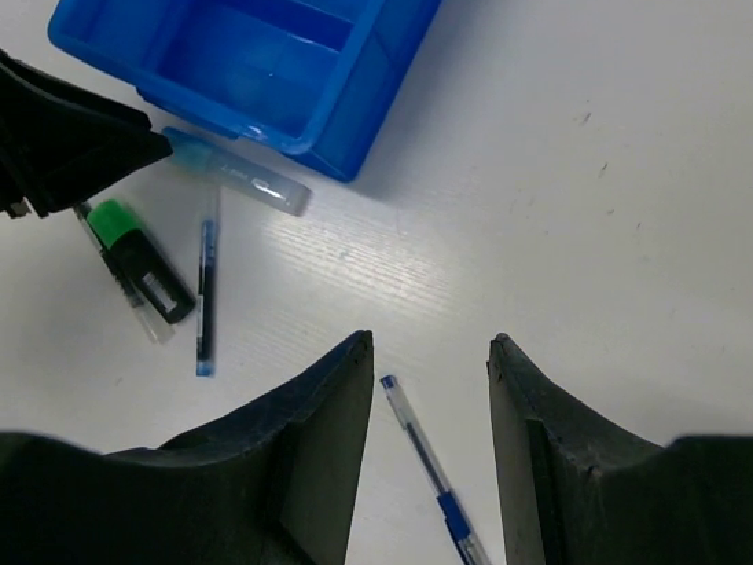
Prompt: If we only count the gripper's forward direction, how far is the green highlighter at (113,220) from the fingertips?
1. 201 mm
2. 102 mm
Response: 1

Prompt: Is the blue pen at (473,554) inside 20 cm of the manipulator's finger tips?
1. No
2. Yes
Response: 1

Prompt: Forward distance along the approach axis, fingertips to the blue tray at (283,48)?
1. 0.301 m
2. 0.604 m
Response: 1

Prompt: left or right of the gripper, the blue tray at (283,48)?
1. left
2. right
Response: 1

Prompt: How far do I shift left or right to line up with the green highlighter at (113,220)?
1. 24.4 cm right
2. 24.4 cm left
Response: 2

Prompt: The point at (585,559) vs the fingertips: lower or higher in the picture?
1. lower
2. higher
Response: 1

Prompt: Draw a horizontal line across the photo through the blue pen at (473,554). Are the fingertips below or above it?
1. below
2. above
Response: 2

